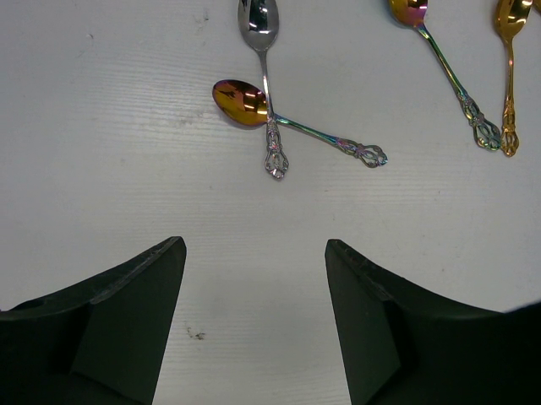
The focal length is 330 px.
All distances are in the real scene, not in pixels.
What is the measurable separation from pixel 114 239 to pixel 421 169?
27.8 centimetres

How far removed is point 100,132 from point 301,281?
0.694ft

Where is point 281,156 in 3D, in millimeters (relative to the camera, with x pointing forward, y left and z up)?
(287, -12, 44)

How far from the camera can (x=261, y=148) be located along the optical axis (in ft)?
0.94

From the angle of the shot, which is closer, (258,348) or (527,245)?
(258,348)

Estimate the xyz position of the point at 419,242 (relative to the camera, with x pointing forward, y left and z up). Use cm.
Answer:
(30.6, -14.2, -3.2)

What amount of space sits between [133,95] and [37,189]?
4.29 inches

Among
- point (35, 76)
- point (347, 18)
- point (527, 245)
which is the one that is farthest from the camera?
point (527, 245)

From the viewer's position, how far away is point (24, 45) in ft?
0.86

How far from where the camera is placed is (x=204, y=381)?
28.5 centimetres

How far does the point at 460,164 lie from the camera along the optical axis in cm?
30.9

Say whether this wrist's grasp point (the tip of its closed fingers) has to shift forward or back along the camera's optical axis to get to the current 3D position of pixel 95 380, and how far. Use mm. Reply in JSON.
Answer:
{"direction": "back", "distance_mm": 76}

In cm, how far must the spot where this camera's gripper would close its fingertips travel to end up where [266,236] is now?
14.0

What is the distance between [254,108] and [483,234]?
24.6 centimetres

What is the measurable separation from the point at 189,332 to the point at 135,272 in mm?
204

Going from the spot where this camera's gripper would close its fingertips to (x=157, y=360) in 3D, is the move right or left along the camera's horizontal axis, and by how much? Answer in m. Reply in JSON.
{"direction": "left", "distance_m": 0.033}

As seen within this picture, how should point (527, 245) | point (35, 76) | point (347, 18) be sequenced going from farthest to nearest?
point (527, 245) → point (347, 18) → point (35, 76)

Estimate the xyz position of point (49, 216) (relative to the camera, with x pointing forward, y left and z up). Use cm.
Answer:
(26.7, 17.8, -0.7)

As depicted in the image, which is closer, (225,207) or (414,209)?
(225,207)

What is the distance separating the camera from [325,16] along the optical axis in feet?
0.95

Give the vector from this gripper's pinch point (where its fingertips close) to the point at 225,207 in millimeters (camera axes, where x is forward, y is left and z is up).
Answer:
(134, 30, 17)

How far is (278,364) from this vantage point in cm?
29.2

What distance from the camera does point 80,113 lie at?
267 mm

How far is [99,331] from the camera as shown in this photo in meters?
0.07

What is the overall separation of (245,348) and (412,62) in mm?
300

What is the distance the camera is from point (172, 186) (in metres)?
0.28
